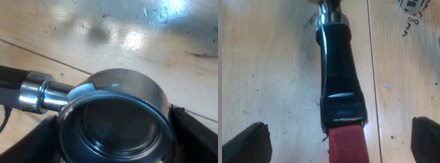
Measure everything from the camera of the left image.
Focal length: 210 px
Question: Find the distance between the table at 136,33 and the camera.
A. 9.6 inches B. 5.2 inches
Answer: A. 9.6 inches

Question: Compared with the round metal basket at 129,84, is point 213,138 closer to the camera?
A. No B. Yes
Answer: B. Yes

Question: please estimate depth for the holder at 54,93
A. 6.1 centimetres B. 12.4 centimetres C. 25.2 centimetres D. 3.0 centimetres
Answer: B. 12.4 centimetres

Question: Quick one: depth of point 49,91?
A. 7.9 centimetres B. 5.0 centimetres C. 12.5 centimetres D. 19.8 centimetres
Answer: C. 12.5 centimetres

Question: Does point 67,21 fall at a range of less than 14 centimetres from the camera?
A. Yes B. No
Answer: B. No

